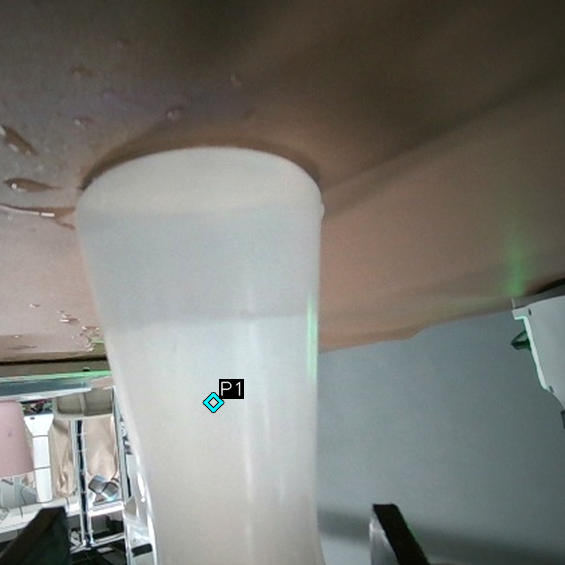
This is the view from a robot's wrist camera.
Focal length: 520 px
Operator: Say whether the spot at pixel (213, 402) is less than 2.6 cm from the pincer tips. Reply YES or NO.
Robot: NO
